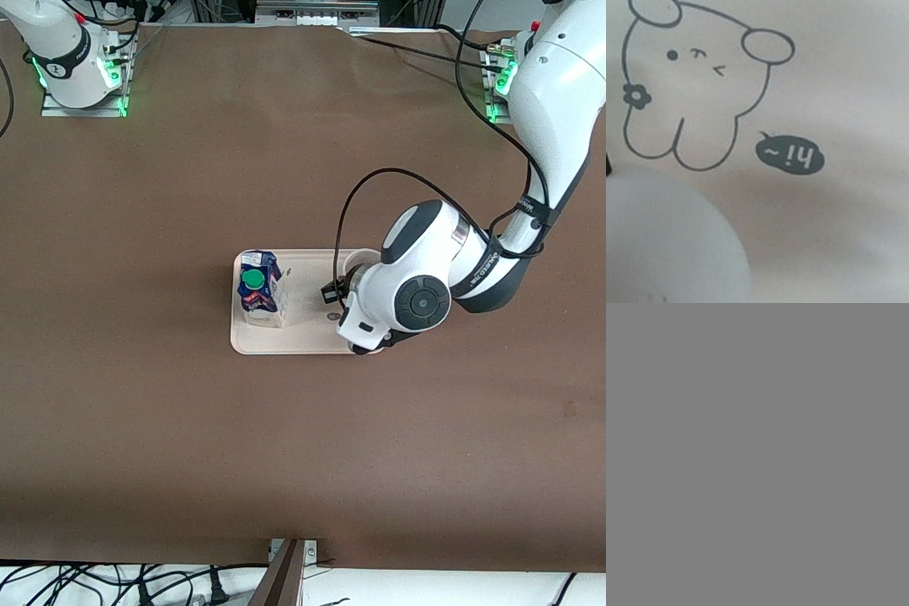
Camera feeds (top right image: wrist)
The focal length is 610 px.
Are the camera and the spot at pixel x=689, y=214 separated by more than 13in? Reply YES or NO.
NO.

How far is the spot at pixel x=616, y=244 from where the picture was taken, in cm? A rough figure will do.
Around 15cm.

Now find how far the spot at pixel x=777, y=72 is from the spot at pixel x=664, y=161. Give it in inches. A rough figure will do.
Around 2in.

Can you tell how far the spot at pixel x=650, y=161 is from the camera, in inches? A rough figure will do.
Around 9in.

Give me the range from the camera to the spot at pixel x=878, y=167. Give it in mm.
Around 249mm.

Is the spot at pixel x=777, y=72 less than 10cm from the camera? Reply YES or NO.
NO.

